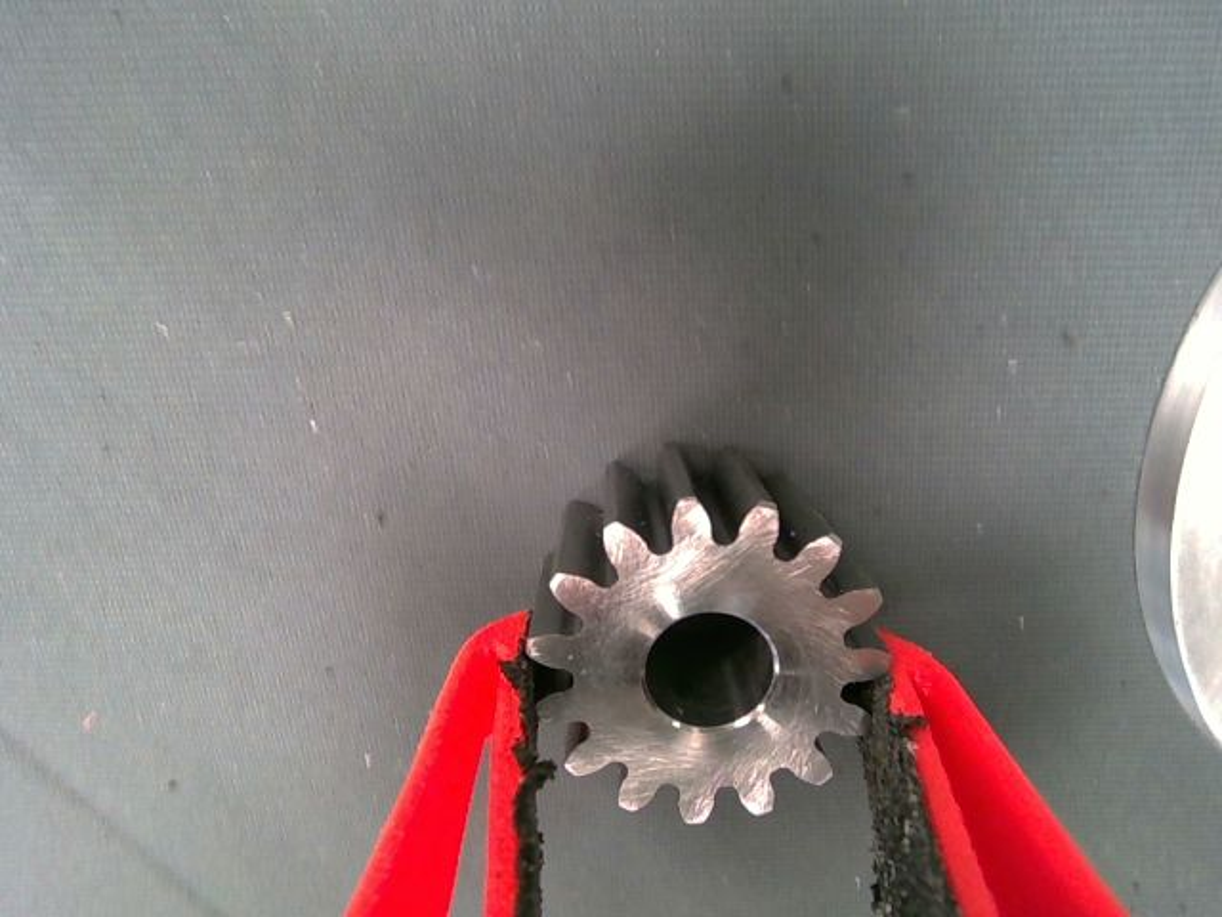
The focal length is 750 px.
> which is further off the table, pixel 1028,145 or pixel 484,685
pixel 484,685
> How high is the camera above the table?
9.8 centimeters
